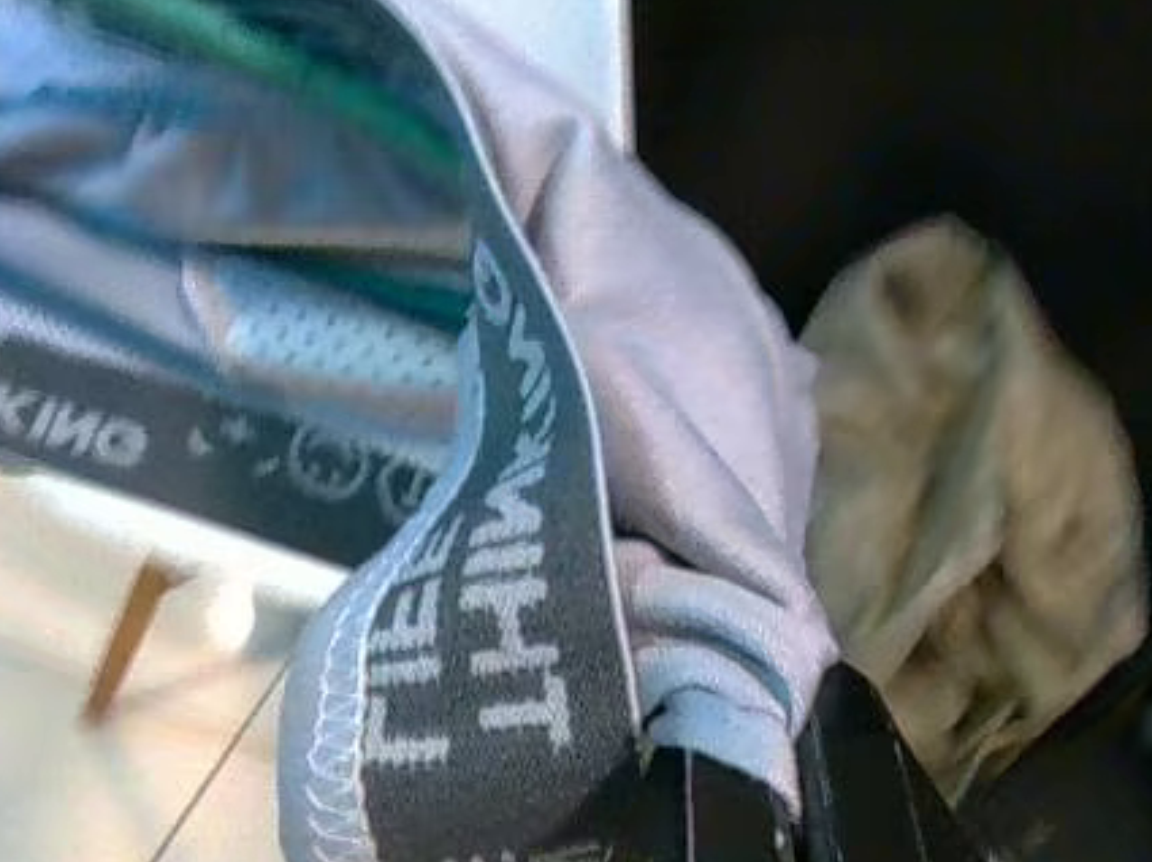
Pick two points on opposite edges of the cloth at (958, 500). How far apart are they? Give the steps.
Real span ≈ 38.5 cm
Edges: (821, 304), (1088, 686)
Span in the image = √((1088 − 821)² + (686 − 304)²) = 466 px
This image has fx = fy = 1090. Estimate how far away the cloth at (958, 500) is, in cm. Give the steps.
Distance from the camera = focal length × real span ÷ span in the image = 1090 × 38.5 ÷ 466 = 90.1 cm
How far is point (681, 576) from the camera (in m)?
0.100
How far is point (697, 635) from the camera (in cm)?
9.6
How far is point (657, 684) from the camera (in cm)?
9.1
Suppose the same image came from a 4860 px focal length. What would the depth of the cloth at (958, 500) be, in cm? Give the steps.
Distance from the camera = focal length × real span ÷ span in the image = 4860 × 38.5 ÷ 466 = 401.5 cm
